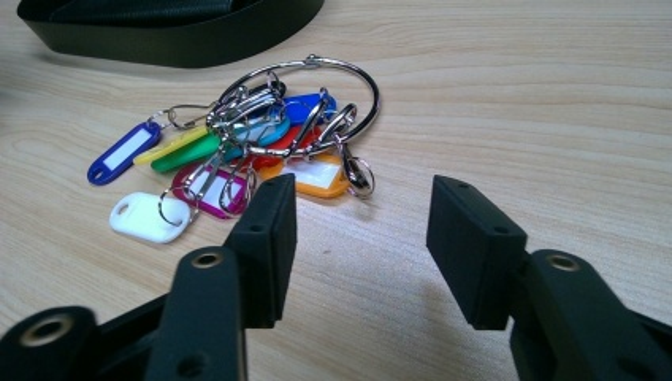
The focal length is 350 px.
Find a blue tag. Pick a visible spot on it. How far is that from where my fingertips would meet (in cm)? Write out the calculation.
Where the fingertips would meet: pixel (362, 210), depth ≈ 11.2 cm
Blue tag: pixel (138, 140), depth ≈ 19.5 cm
Ahead = object depth - fingertip depth = 19.5 - 11.2 = 8.3 cm
Right of the fingertips ≈ -12.1 cm
Down from the fingertips ≈ -3.5 cm
Straight-line distance = √(ahead² + right² + down²) = √(8.3² + (-12.1)² + (-3.5)²) = 15.1 cm
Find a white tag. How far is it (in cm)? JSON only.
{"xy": [137, 221], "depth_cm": 16.0}
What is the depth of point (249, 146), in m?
0.162
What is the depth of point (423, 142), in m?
0.160
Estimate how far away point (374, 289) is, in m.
0.123
